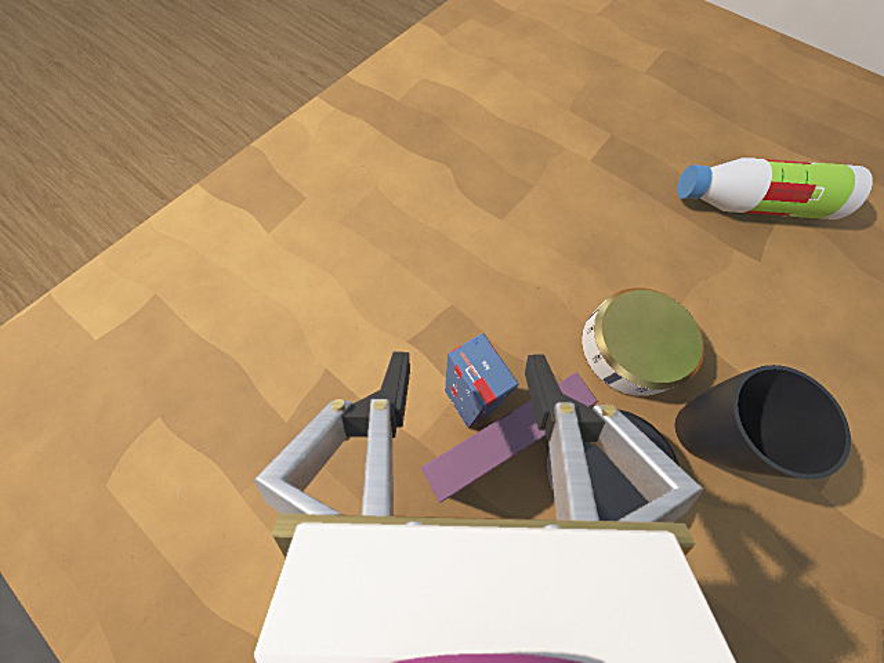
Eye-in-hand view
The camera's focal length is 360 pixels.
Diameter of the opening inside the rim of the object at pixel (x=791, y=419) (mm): 62
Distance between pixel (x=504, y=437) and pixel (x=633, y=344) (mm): 136
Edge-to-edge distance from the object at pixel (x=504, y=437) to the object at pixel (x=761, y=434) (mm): 79
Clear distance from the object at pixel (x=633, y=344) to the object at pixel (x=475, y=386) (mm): 91
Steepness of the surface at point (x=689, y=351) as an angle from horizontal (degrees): 0
